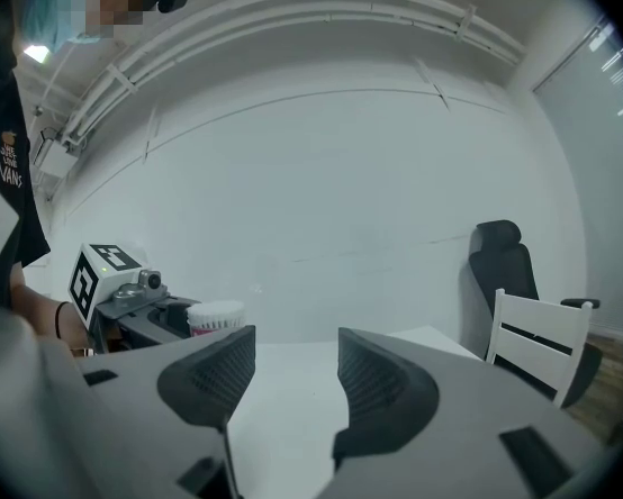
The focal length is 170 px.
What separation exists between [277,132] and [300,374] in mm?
1172

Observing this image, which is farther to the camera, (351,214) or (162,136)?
(162,136)

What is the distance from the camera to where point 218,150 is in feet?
2.961

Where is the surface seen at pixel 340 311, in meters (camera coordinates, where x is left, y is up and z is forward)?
(-0.145, -0.314, 0.825)

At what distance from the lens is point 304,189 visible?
0.858 metres

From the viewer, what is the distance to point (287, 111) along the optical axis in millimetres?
886

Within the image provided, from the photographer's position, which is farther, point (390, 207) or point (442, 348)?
point (390, 207)

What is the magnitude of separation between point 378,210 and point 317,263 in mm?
414

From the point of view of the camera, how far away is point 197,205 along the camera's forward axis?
35.23 inches

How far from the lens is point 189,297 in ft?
2.879

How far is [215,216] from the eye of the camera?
0.884 metres

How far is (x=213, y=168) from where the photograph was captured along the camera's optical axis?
0.899 m

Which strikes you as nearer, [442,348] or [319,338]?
[442,348]

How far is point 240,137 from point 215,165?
24.0 centimetres

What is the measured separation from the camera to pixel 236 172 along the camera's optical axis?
0.886 meters

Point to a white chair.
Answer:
(539, 333)

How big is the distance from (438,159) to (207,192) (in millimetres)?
1420

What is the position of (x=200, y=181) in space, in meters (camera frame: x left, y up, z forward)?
(0.698, 0.428, 0.900)

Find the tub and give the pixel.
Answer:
(215, 316)
